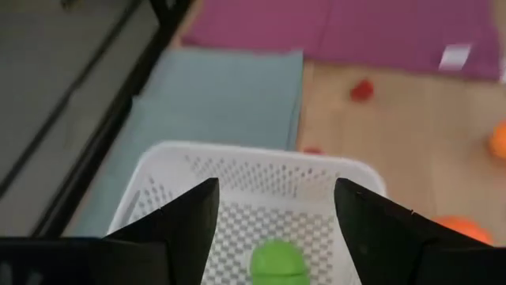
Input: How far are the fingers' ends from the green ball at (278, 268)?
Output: 11.5 centimeters.
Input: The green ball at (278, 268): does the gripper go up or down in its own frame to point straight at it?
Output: Down.
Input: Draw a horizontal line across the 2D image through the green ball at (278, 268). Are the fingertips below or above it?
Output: Above.
